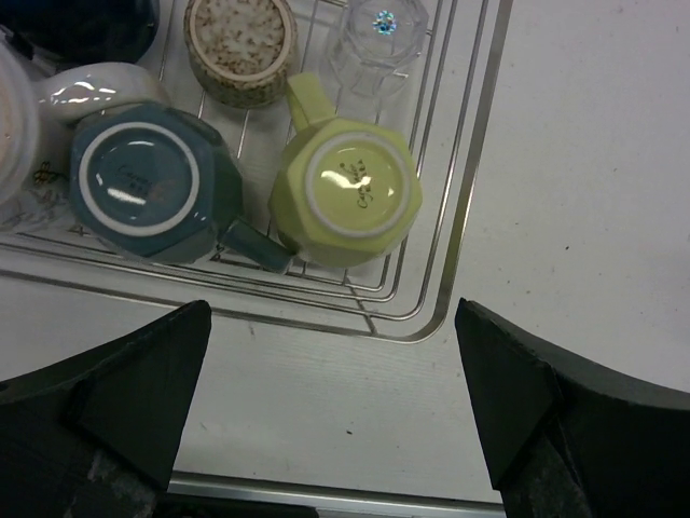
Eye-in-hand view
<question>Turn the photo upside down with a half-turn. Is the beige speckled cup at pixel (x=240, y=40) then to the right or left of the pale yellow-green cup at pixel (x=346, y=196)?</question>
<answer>Right.</answer>
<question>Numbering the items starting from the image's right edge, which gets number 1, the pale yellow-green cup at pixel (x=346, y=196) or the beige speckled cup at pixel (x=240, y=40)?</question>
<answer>The pale yellow-green cup.</answer>
